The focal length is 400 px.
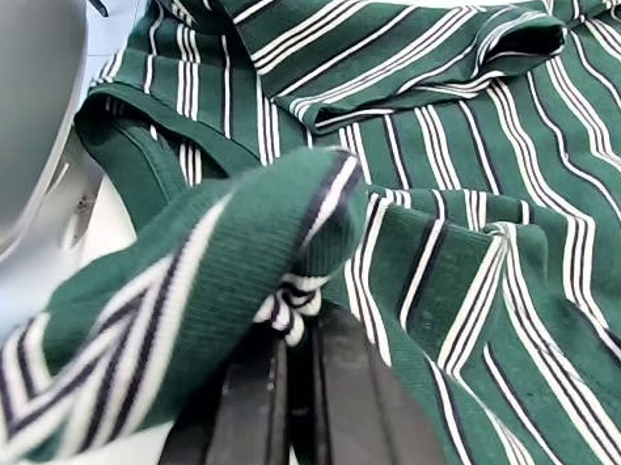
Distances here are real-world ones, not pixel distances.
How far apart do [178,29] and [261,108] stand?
5.8cm

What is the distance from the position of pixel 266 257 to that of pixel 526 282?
0.422ft

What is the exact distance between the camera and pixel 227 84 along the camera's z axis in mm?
202

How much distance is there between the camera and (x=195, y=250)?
0.208 ft

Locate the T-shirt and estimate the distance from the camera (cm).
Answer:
[202, 262], 6.3 cm

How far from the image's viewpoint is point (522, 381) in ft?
0.455

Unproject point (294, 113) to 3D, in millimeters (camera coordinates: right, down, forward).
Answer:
(-8, -57, 197)

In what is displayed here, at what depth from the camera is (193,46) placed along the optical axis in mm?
207

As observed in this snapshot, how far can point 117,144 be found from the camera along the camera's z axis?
179 mm

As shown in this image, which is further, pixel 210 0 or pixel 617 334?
pixel 210 0

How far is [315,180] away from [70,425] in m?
0.054

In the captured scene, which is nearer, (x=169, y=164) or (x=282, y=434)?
(x=282, y=434)

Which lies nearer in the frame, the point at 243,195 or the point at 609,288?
the point at 243,195

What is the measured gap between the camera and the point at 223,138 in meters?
0.182

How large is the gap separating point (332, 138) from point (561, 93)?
128 mm

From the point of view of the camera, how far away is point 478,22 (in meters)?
0.216

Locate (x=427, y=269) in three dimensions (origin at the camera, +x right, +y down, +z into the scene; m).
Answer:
(0.042, 0.013, 0.140)

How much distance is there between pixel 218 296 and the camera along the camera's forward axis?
0.063 m
